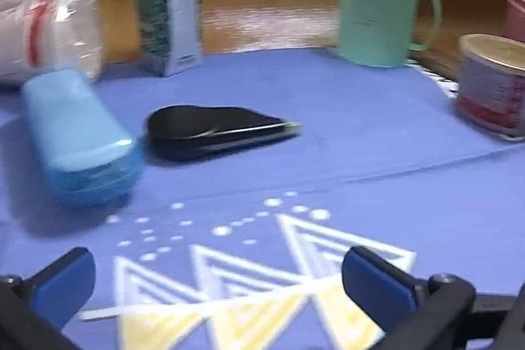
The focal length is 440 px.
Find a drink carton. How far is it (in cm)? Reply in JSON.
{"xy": [170, 7], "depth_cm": 34.4}
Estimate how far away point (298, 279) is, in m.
0.181
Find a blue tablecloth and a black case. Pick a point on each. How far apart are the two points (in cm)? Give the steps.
Blue tablecloth: at (331, 171), depth ~ 24.5 cm
Black case: at (214, 130), depth ~ 25.7 cm
Difference across the image ~ 7.1 cm
Depth difference = 25.7 - 24.5 = 1.2 cm
Straight-line distance = sqrt(difference across the image**2 + depth difference**2) = sqrt(7.1**2 + 1.2**2) = 7.2 cm
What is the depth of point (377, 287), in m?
0.112
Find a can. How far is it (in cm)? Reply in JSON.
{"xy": [507, 83], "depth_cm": 26.1}
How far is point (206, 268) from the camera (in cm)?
18.7
